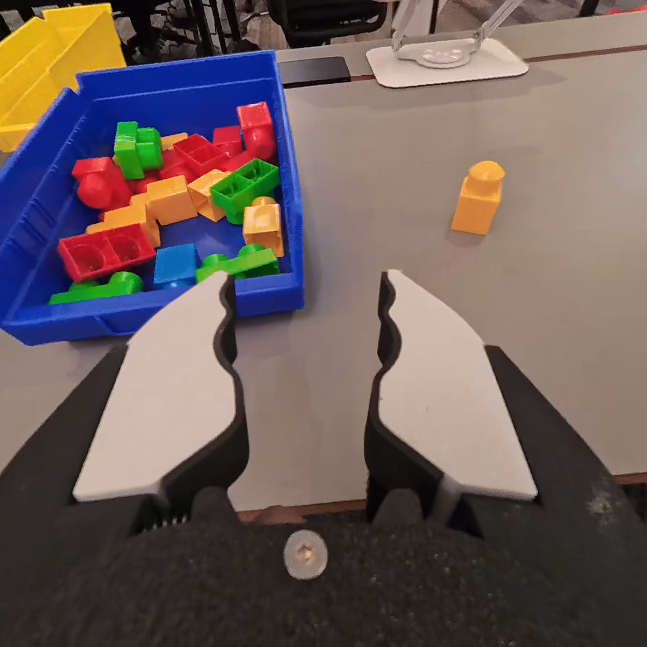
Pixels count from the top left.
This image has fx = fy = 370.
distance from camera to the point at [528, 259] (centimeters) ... 31.7
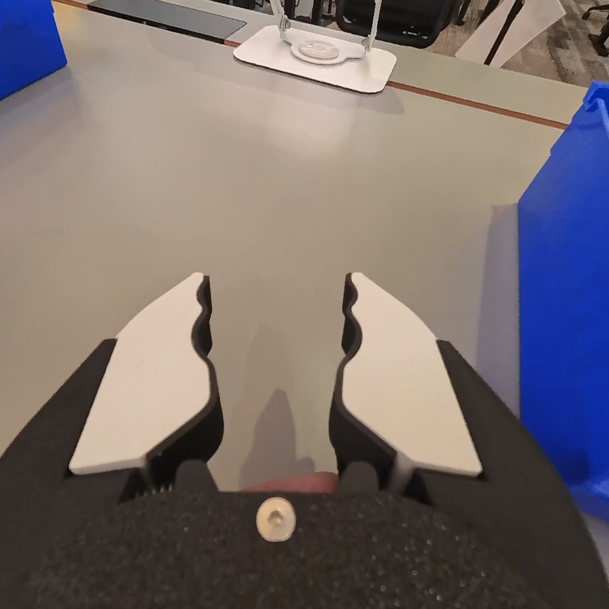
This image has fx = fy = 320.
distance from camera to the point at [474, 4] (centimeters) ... 353.7
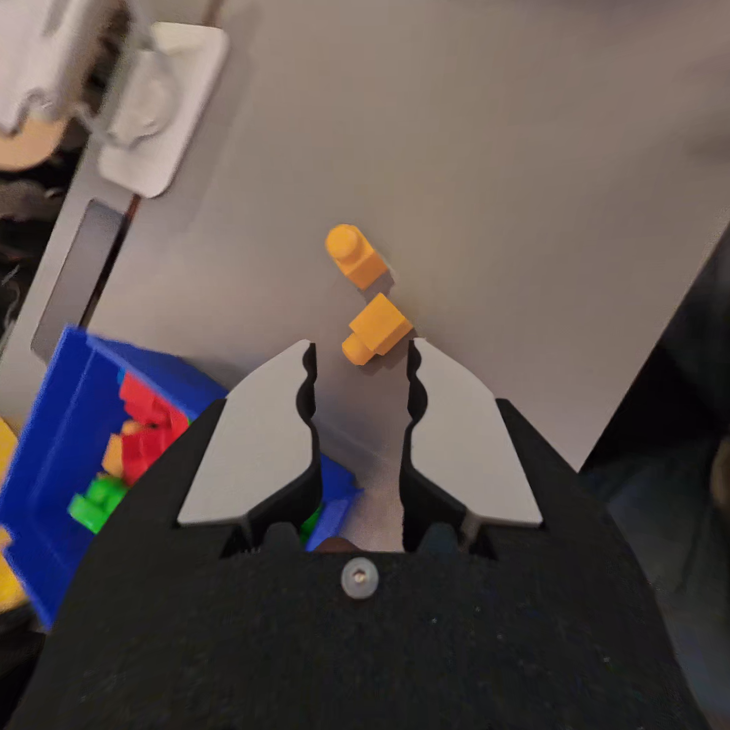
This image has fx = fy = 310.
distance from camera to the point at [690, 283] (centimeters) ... 20.3
